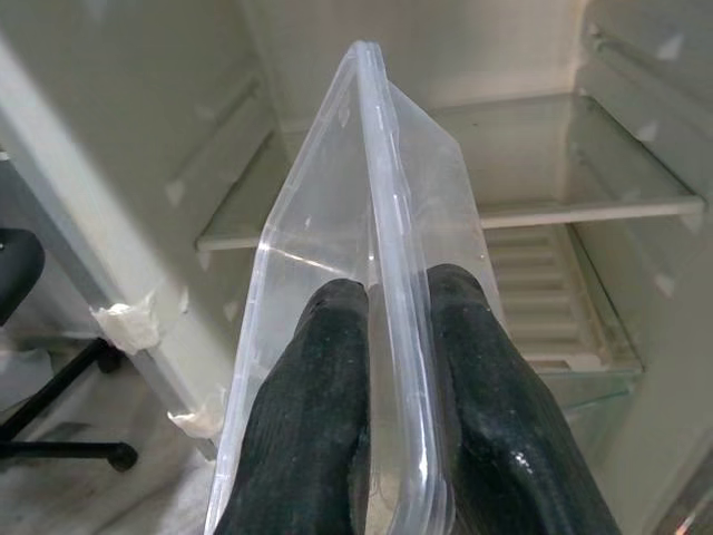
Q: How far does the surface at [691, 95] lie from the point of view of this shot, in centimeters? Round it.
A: It's 30 cm away.
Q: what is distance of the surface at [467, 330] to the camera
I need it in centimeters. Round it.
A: 7 cm.
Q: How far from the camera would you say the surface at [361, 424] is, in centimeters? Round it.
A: It's roughly 6 cm from the lens.
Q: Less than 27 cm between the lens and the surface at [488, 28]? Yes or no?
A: no
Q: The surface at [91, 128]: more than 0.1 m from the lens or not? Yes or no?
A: yes
